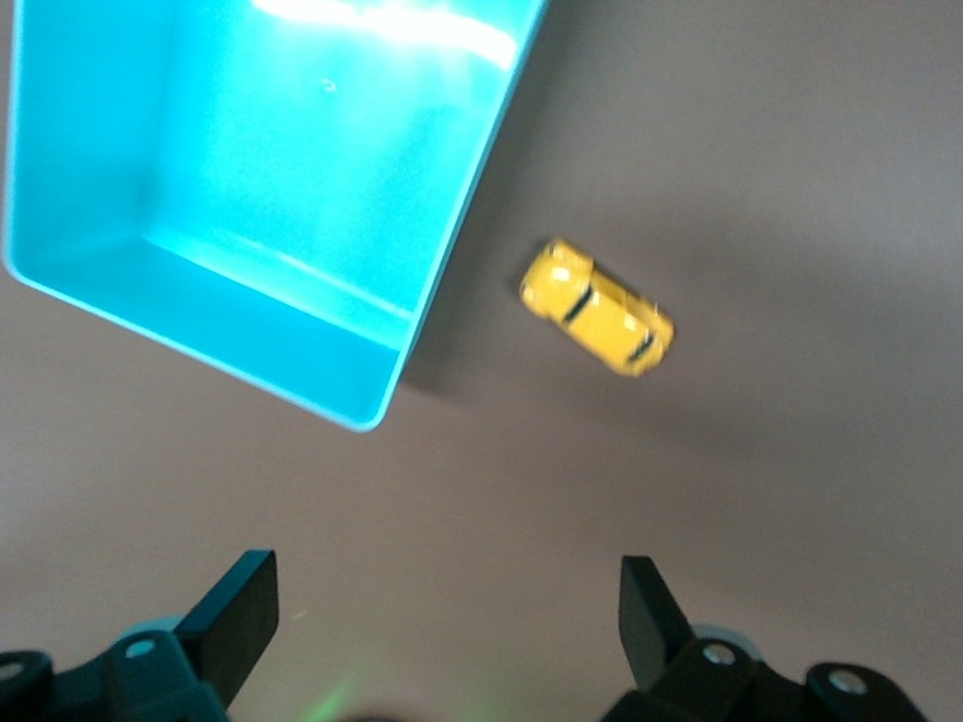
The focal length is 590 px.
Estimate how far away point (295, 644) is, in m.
0.56
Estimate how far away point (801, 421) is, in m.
0.41
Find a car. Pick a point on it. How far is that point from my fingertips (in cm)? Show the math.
Where the fingertips would meet: at (449, 587), depth ~ 16.4 cm
Car: at (613, 322), depth ~ 37.0 cm
Forward = object depth - fingertip depth = 37.0 - 16.4 = 20.6 cm
Right of the fingertips ~ 9.1 cm
Down from the fingertips ~ -9.1 cm
Distance = sqrt(forward**2 + right**2 + down**2) = sqrt(20.6**2 + 9.1**2 + (-9.1)**2) = 24.3 cm
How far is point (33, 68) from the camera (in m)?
0.30
